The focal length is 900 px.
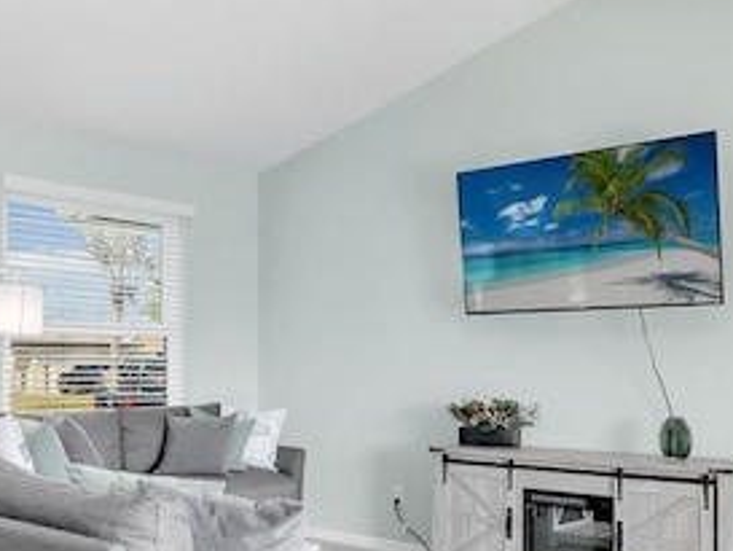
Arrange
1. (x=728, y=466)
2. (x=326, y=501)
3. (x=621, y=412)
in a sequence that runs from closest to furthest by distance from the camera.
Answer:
(x=728, y=466)
(x=621, y=412)
(x=326, y=501)

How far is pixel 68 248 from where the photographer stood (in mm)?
5281

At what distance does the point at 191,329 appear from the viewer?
5.79m

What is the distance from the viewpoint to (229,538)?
2034 millimetres

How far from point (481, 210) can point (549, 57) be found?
888 millimetres

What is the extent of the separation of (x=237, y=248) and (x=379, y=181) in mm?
1143

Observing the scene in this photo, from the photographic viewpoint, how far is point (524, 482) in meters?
4.33

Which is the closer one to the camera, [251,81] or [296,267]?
[251,81]

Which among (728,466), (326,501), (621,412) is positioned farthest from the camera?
(326,501)

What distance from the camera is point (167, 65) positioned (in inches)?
186

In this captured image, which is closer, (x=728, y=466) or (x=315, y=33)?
(x=728, y=466)

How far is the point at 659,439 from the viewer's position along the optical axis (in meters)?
4.39

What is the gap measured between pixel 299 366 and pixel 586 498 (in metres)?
2.32

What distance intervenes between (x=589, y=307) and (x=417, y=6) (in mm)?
1718

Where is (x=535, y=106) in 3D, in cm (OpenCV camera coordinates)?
(89, -88, 503)

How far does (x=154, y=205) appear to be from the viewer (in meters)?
5.62

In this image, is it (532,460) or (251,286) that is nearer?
(532,460)

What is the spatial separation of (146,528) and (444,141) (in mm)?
3813

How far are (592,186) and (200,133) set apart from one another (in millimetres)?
2384

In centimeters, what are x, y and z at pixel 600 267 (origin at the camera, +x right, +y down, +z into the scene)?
(111, -2, 446)

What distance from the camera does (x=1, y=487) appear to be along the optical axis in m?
2.20

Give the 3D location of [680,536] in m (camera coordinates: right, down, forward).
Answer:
(1.34, 1.13, 3.90)

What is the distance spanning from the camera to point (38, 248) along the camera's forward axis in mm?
5106
